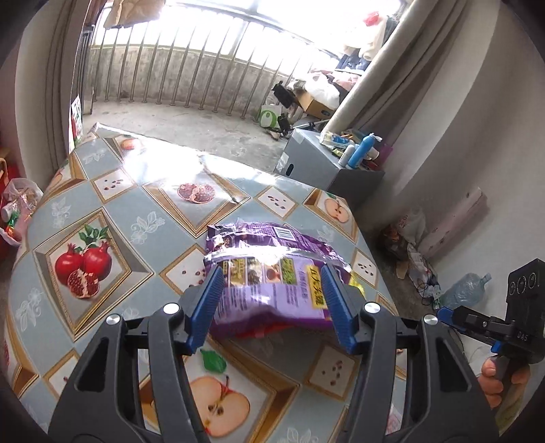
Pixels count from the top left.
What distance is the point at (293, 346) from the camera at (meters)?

That's 0.210 m.

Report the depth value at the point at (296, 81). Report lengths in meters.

It's 1.329 m away.

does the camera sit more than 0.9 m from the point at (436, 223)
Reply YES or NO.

YES

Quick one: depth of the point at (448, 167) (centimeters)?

It's roughly 109.0 cm from the lens.

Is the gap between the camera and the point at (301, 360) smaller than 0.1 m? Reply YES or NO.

NO

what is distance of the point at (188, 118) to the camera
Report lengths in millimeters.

I'd estimate 1542 mm.

